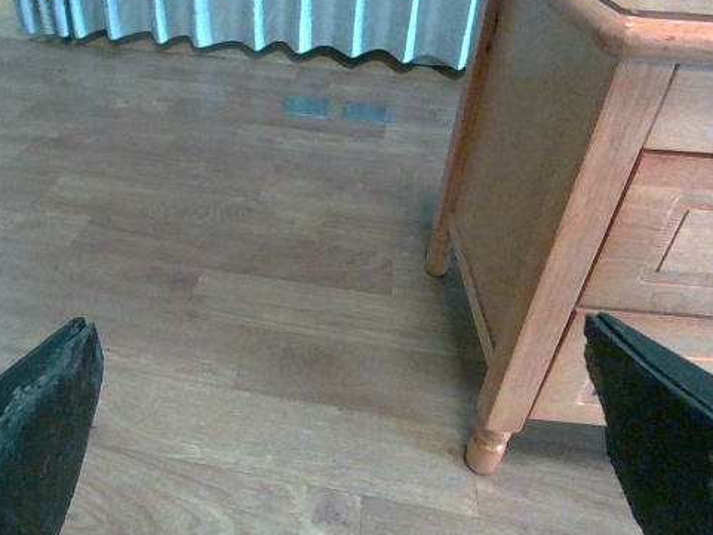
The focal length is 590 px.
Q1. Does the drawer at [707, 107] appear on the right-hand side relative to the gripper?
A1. Yes.

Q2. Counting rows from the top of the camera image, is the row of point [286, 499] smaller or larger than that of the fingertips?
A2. Larger.

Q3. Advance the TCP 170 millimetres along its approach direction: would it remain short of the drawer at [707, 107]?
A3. Yes.

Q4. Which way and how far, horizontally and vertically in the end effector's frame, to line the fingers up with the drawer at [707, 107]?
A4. Right 287 millimetres; down 65 millimetres.

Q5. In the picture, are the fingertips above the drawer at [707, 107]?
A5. No.

